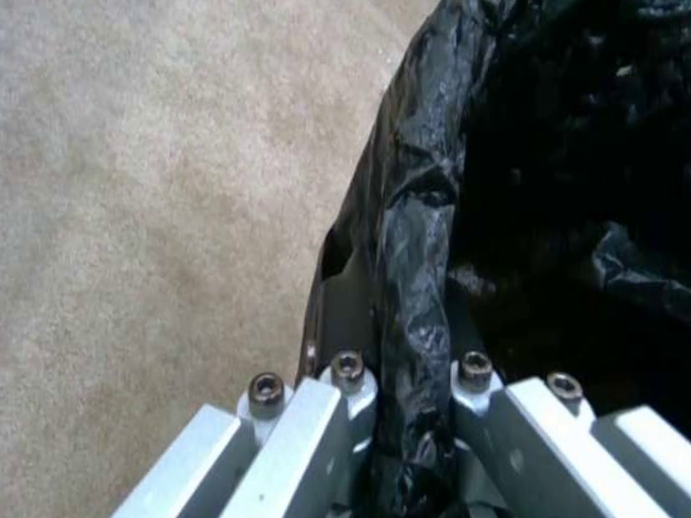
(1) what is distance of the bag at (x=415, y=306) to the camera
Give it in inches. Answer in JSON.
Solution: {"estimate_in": 3.5}
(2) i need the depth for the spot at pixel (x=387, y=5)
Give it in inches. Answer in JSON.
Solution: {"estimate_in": 39.9}
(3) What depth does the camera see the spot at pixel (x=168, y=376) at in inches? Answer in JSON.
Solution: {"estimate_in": 15.6}
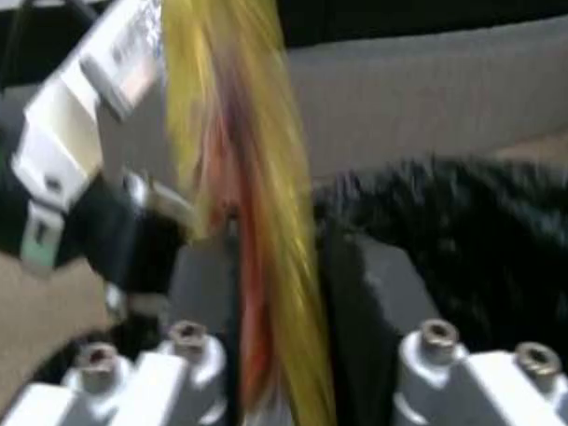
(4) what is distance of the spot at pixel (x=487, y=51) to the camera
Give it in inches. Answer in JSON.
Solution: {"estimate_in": 31.7}
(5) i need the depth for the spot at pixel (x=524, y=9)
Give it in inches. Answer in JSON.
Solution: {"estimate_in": 32.9}
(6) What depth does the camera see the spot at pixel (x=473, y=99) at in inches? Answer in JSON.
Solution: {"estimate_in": 33.0}
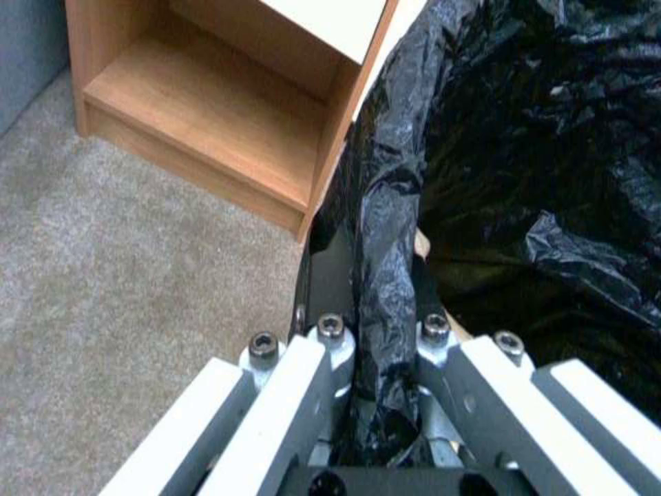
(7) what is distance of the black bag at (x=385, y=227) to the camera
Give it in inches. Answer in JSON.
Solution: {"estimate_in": 4.0}
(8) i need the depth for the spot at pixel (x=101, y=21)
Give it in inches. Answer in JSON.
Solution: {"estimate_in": 19.6}
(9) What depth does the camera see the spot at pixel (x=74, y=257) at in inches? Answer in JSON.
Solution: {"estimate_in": 17.3}
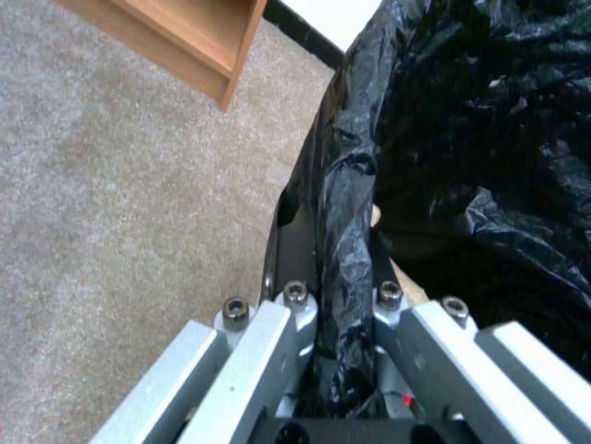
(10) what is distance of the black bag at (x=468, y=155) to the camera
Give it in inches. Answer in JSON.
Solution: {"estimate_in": 7.9}
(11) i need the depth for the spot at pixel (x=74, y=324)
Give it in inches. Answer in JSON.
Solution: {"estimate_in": 12.5}
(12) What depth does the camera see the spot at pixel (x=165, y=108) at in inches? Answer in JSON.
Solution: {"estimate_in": 19.3}
